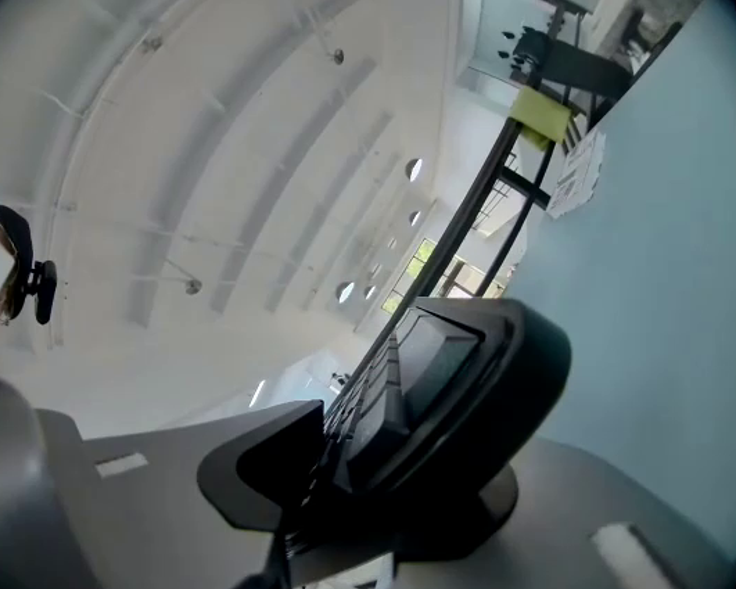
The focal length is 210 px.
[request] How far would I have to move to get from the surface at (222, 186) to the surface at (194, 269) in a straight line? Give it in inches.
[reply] About 39.5 in.
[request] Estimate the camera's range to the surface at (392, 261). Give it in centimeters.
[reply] Roughly 591.3 cm from the viewpoint.
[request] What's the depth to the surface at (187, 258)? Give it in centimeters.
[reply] Estimated at 186.4 cm.
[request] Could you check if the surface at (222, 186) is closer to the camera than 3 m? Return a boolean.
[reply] true
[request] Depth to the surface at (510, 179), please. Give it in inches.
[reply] That's 26.5 in.
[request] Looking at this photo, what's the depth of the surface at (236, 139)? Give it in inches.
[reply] It's roughly 67.8 in from the lens.
